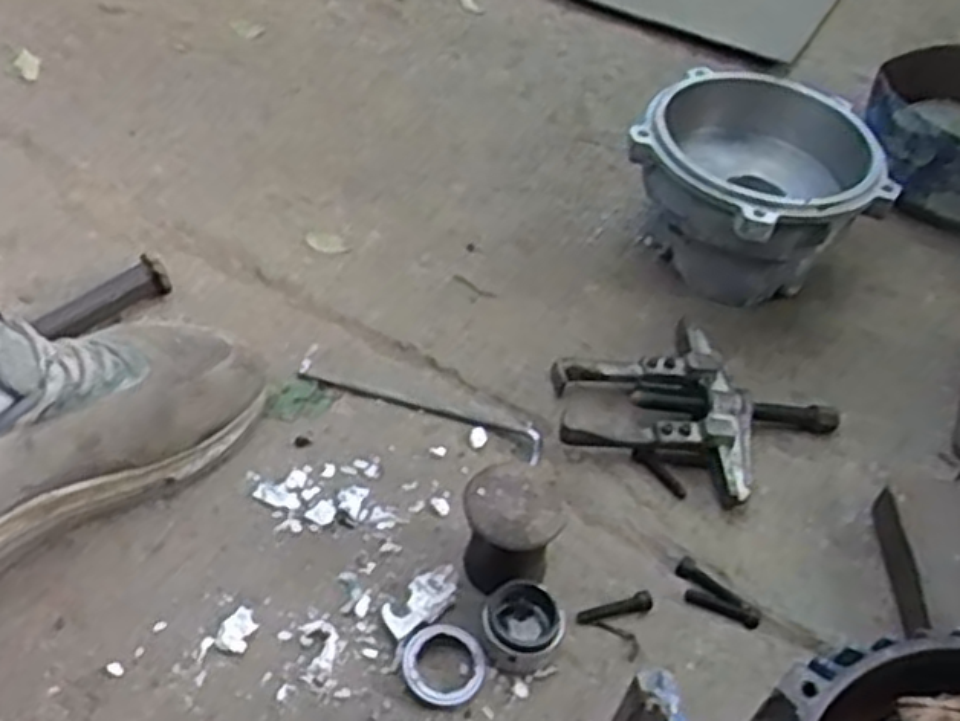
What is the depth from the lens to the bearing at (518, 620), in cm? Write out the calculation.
Edge pixels: (522, 579), (522, 672)
Real span parallel to the image plane ≈ 5.3 cm
Apparent span = 672 - 579 = 93 px
Focal length ≈ 980 px
Distance = focal length × real span / apparent span = 980 × 5.3 / 93 = 55.8 cm
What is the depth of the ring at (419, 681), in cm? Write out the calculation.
Edge pixels: (399, 665), (487, 665)
Real span parallel to the image plane ≈ 4.9 cm
Apparent span = 487 - 399 = 88 px
Distance = focal length × real span / apparent span = 980 × 4.9 / 88 = 54.6 cm
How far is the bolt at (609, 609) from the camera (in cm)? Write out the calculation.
Edge pixels: (577, 624), (653, 598)
Real span parallel to the image plane ≈ 4.7 cm
Apparent span = √((653 - 577)² + (624 - 598)²) = 80 px
Distance = focal length × real span / apparent span = 980 × 4.7 / 80 = 57.6 cm
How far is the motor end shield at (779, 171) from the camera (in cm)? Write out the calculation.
Edge pixels: (652, 97), (810, 272)
Real span parallel to the image plane ≈ 18.6 cm
Apparent span = √((810 - 652)² + (272 - 97)²) = 236 px
Distance = focal length × real span / apparent span = 980 × 18.6 / 236 = 77.2 cm
